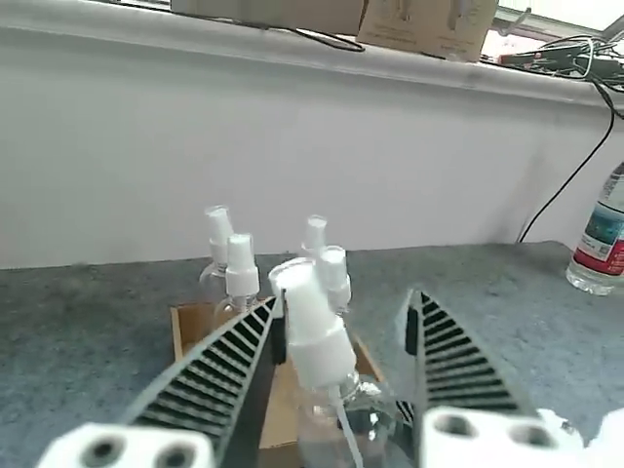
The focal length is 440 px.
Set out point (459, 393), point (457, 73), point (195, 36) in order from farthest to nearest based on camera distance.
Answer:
point (457, 73) → point (195, 36) → point (459, 393)

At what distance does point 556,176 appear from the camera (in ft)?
2.231

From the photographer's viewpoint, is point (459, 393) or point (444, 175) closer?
point (459, 393)

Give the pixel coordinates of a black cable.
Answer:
(576, 173)

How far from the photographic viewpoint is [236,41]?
15.95 inches

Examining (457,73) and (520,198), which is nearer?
(457,73)

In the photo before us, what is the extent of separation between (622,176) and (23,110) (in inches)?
26.36

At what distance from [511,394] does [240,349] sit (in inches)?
2.32

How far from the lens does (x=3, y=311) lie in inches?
15.94

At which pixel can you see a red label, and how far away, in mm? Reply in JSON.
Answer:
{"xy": [597, 245], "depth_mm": 584}

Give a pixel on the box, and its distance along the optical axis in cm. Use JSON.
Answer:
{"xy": [183, 327], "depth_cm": 38.9}

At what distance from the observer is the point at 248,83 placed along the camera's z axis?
452mm

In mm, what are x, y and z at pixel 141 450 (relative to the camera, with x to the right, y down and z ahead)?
(-27, 35, 70)

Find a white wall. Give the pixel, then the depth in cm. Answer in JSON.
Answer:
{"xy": [293, 146], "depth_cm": 50.4}

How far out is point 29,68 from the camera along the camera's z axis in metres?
0.379

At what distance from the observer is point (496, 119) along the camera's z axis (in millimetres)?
588

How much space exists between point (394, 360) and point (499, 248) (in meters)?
0.347

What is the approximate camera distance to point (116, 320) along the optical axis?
0.417 metres

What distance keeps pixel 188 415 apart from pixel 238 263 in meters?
0.210

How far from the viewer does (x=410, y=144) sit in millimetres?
560

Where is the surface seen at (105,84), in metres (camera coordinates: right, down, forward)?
(-0.189, -0.137, 0.406)
